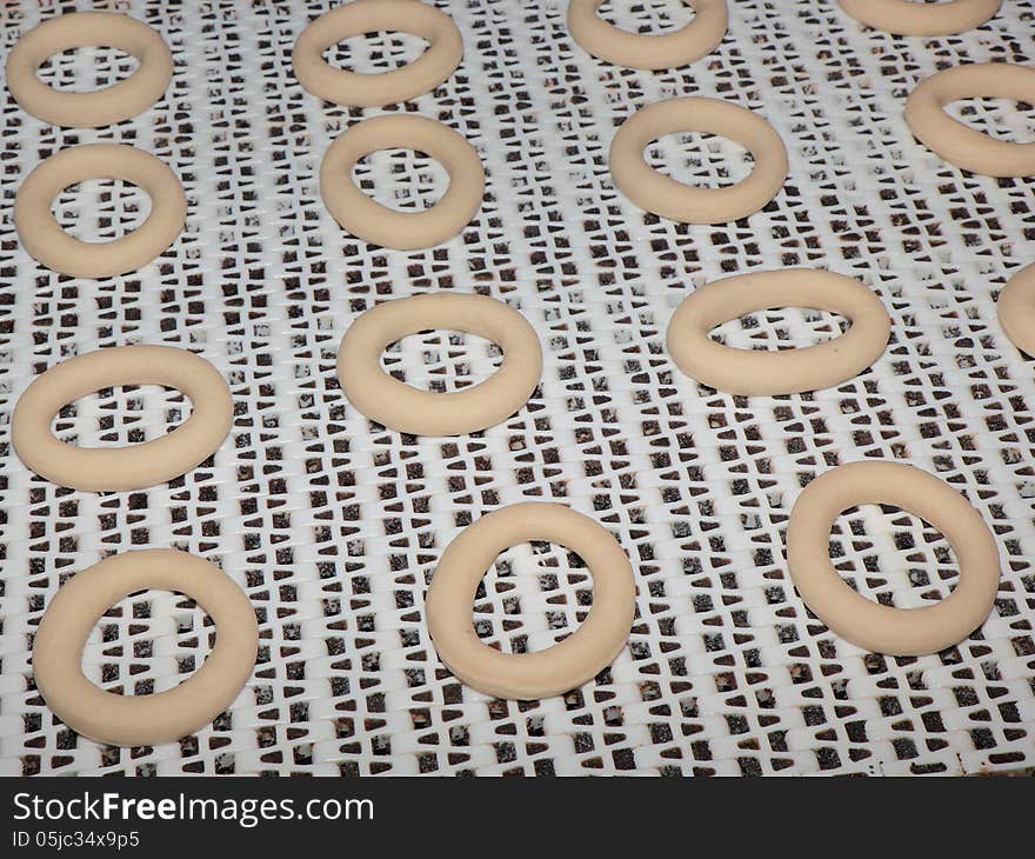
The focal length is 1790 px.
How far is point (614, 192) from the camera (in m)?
0.633
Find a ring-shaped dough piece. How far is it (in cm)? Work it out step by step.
Location: (155, 706)
Edges: (35, 678), (254, 619)
Size in pixels = √((254 − 35)² + (678 − 619)²) = 227 px
True size ≈ 6.6 cm
Distance from the camera = focal length × true size ÷ size in pixels = 1790 × 6.6 ÷ 227 = 52.0 cm
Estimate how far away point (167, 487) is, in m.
0.562
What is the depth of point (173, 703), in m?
0.512
